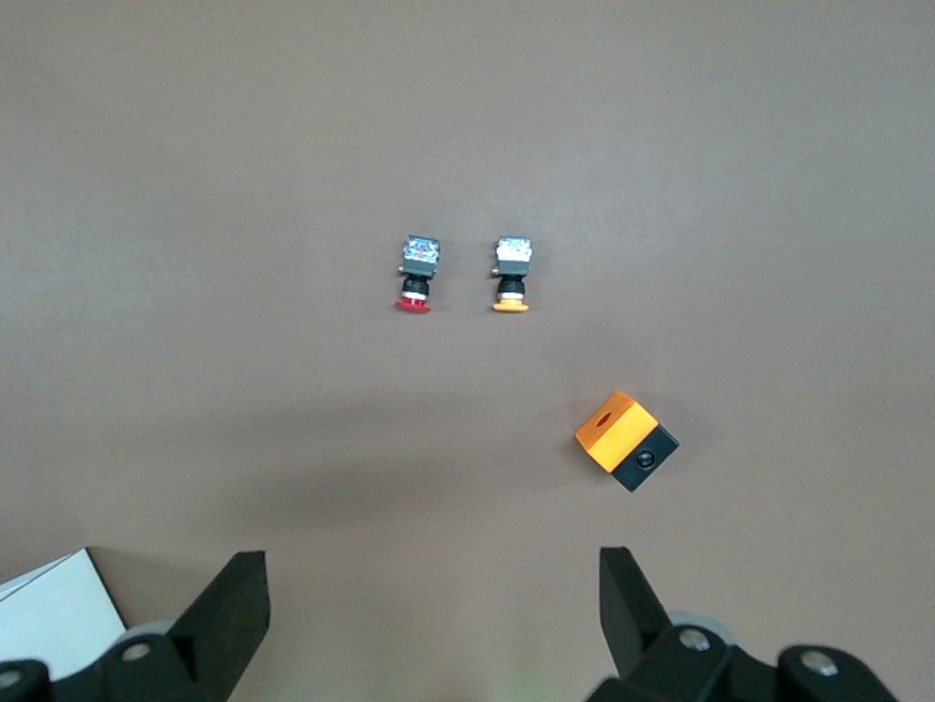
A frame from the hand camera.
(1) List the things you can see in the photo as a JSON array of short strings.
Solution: ["push-button switch with a red cap", "push-button switch with a yellow cap", "orange-yellow and black block", "white box-like object", "black gripper fingers", "plain grey-beige surface"]
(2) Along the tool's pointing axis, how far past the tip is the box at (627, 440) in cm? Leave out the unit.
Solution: 39.8
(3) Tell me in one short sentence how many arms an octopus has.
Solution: An octopus has eight arms.
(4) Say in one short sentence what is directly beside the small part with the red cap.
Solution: A similar small part with a yellow cap is to its right.
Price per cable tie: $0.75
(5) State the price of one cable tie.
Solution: $0.75
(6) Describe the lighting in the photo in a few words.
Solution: Soft and fairly dim, with diffuse shadows.
